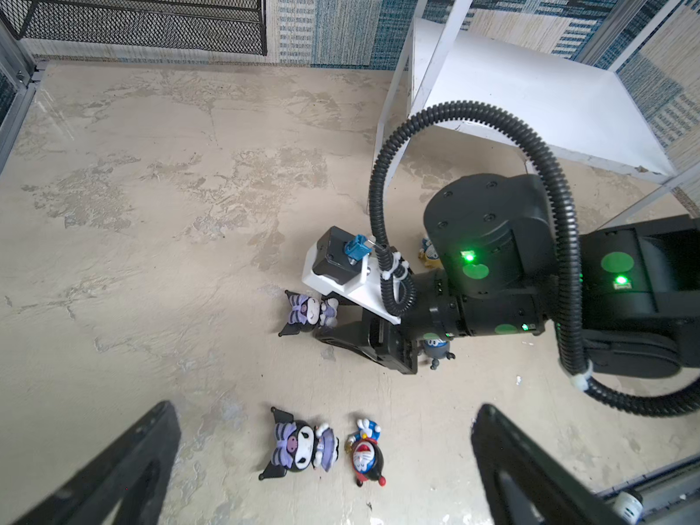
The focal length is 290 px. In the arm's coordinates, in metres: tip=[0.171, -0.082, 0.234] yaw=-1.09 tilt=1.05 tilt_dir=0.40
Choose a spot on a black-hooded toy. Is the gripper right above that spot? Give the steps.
Black-hooded toy: pixel (306, 445)
Spot straight below the gripper: (296, 446)
Offset right in the picture ~ 0.008 m
Offset up in the picture ~ 0.000 m
Picture right, in the arm's axes = (cos(yaw), sin(yaw)) = (cos(-1.09), sin(-1.09)) = (0.462, -0.887)
Picture up, in the arm's axes = (-sin(yaw), cos(yaw)) = (0.887, 0.462)
Move = offset right * picture right + offset up * picture up = 0.008 * (0.462, -0.887) + 0.000 * (0.887, 0.462) = (0.004, -0.007) m
Target = tip + move = (0.171, -0.082) + (0.004, -0.007) = (0.175, -0.089) m
Length of the move = sqrt(0.004**2 + (-0.007)**2) = 0.008 m
Lined up (within 0.02 m)? 0.008 < 0.02, so yes
